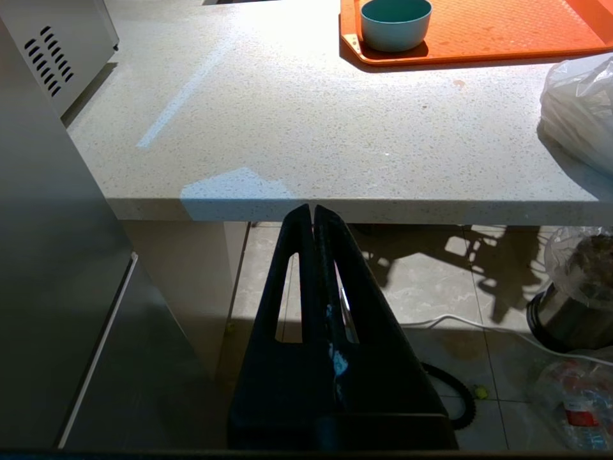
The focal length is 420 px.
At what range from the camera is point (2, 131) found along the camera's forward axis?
0.274 m

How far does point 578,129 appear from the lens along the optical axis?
45.8 cm

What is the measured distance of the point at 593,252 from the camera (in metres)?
1.021

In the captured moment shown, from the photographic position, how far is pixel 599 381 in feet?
3.290

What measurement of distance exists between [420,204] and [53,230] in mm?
361

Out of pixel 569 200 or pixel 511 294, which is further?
pixel 511 294

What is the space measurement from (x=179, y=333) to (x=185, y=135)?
11.69 inches

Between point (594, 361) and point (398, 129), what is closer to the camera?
point (398, 129)

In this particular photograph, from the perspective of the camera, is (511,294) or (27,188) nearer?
(27,188)

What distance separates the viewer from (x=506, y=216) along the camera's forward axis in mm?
468

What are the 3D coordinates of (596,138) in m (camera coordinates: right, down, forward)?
(0.293, -0.093, 0.437)

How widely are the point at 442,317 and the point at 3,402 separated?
116.0cm

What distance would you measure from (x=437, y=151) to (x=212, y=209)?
278 millimetres

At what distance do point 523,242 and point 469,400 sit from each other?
1.946 feet

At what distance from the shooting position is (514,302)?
126.1cm

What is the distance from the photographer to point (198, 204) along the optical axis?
18.99 inches

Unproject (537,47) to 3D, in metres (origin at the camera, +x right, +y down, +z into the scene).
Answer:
(0.353, -0.279, 0.656)

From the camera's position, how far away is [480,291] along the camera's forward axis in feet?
4.249

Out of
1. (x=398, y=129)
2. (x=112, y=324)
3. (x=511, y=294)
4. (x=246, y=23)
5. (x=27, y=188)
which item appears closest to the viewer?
(x=27, y=188)

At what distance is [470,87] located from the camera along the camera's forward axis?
0.596 meters

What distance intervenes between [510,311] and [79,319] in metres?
1.202

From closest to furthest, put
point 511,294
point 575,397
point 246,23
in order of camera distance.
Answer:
point 246,23, point 575,397, point 511,294

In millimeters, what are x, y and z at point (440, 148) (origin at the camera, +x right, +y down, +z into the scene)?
(162, -98, 513)
